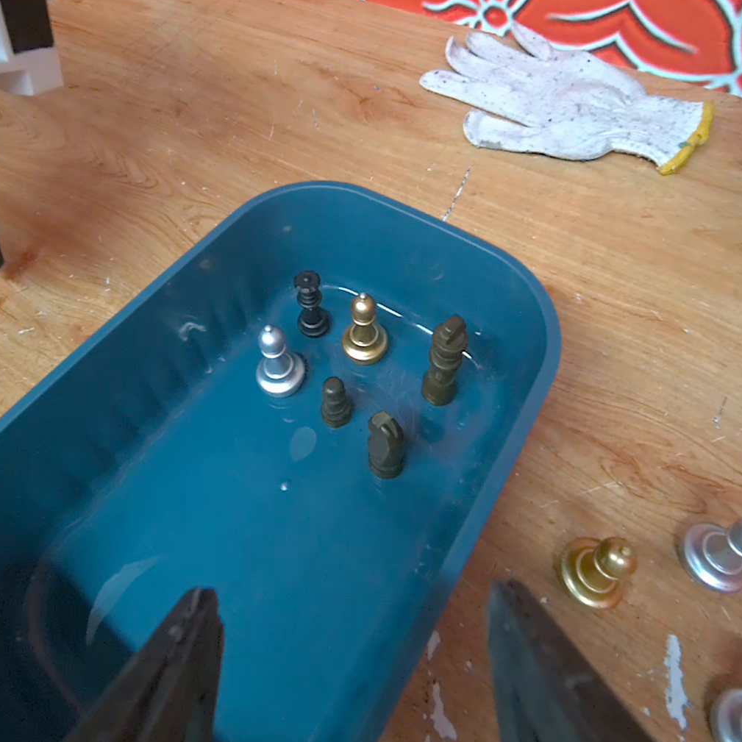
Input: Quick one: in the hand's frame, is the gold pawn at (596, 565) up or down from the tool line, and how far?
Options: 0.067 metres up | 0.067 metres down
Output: 0.067 metres down
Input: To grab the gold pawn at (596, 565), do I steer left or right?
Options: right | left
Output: right
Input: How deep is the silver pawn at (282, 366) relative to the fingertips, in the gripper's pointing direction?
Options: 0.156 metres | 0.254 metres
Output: 0.156 metres
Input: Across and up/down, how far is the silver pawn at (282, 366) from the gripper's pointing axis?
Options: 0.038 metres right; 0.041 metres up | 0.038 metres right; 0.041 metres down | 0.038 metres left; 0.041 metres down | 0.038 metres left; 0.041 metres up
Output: 0.038 metres left; 0.041 metres down
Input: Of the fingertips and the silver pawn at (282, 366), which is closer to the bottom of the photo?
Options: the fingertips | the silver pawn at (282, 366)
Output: the fingertips
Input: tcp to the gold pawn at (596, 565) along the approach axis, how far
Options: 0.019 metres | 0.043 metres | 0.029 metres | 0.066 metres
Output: 0.066 metres
